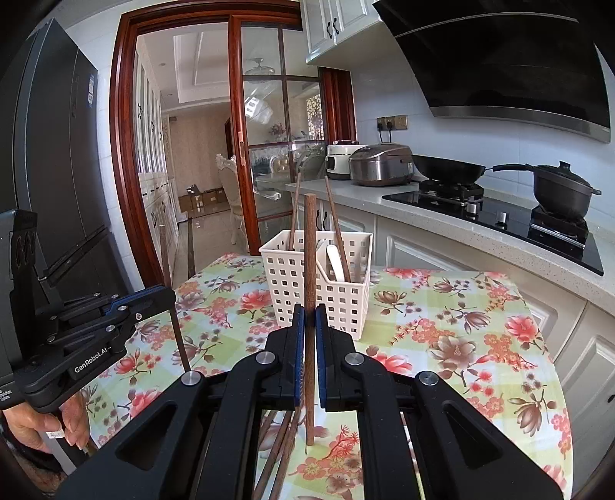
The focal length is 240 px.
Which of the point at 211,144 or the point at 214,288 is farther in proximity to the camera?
the point at 211,144

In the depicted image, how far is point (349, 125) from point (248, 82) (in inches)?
31.17

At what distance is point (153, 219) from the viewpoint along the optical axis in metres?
1.676

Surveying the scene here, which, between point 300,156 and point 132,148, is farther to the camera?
point 300,156

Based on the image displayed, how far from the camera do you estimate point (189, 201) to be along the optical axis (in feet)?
16.624

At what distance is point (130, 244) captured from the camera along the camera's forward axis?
111.6 cm

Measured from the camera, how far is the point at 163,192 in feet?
8.148

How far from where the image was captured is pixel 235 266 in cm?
63.1

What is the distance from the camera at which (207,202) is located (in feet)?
17.466

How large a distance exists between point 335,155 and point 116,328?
142.7 cm

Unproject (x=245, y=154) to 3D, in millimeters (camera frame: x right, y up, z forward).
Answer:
(-405, 632, 1366)

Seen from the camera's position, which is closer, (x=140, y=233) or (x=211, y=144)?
(x=140, y=233)

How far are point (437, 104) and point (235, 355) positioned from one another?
1.221m

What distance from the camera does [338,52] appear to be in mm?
1022

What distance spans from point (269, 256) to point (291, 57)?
1696 mm

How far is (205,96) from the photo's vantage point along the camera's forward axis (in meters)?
3.627

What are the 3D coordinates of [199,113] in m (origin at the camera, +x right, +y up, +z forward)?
(-2.655, 3.391, 4.547)

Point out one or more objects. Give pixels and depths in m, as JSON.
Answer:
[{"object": "white spoon", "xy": [335, 261], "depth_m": 0.358}, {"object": "white basket", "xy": [346, 300], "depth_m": 0.318}]
